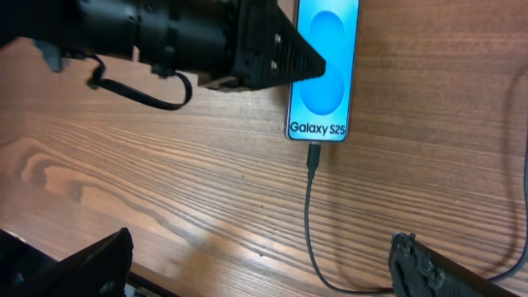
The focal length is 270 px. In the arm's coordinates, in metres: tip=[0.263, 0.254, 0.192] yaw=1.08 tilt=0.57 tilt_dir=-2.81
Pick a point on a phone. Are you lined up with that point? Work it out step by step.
Phone: pixel (318, 115)
Spot straight below the gripper: (345, 171)
Error right in the image ~ -0.022 m
Error up in the image ~ 0.056 m
Image right, in the arm's axes = (cos(yaw), sin(yaw)) = (cos(1.08), sin(1.08)) = (0.471, 0.882)
Image up, in the arm's axes = (-sin(yaw), cos(yaw)) = (-0.882, 0.471)
Move = error right * image right + error up * image up = -0.022 * (0.471, 0.882) + 0.056 * (-0.882, 0.471) = (-0.060, 0.007) m
Target = tip + move = (0.263, 0.254) + (-0.060, 0.007) = (0.203, 0.261) m
Length of the move = sqrt((-0.060)**2 + 0.007**2) = 0.060 m
Lined up (within 0.02 m)? 0.060 >= 0.02, so no
